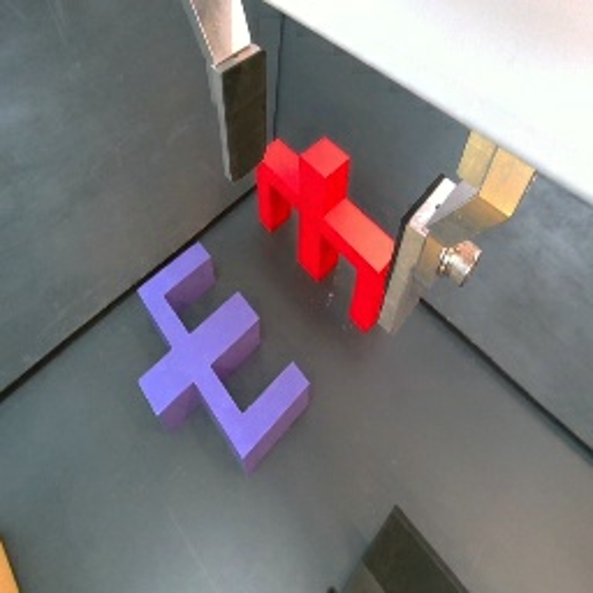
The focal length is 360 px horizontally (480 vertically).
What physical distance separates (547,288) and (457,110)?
0.29 m

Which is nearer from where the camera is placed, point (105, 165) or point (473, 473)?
point (473, 473)

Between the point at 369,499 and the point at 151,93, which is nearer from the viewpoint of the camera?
the point at 369,499

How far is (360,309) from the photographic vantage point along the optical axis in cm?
33.3

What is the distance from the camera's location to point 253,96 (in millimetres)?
157

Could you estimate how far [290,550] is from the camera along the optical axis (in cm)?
25.9

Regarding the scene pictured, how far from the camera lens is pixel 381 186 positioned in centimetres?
37.5

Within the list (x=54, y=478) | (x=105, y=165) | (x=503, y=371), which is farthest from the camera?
(x=105, y=165)

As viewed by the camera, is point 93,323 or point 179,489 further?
point 93,323

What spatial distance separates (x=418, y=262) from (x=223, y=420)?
195 millimetres

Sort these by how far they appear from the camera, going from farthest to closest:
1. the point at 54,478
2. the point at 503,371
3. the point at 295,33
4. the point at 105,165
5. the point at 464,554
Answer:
1. the point at 295,33
2. the point at 105,165
3. the point at 503,371
4. the point at 54,478
5. the point at 464,554

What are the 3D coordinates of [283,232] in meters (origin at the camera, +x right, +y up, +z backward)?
(-0.006, 0.055, -0.401)

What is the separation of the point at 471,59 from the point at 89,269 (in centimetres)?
34.9

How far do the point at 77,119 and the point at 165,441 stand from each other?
0.754 feet

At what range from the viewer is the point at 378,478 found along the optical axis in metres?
0.28

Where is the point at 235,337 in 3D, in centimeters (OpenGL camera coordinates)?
(-4.6, -2.4, -30.5)

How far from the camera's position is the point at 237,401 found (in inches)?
12.25

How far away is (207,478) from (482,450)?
222mm

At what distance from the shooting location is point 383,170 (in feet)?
1.23

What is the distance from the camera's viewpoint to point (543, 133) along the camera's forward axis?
6.1cm

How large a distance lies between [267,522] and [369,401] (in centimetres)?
11.2

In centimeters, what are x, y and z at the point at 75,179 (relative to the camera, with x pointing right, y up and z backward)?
(-19.4, 8.1, -32.6)

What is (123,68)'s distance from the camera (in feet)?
1.12
